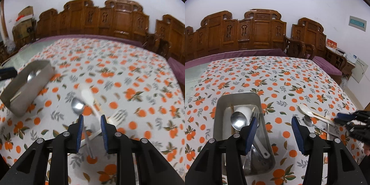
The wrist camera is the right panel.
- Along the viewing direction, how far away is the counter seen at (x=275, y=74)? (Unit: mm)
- ~436 mm
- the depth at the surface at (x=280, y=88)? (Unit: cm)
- ~35.9 cm
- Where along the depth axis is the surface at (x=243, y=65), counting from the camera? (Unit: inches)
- ~18.4 in
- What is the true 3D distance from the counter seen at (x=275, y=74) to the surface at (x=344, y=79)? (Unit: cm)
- ~164.4 cm
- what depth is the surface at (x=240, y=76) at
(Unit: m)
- ~0.380 m
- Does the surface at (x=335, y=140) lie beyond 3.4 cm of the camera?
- yes
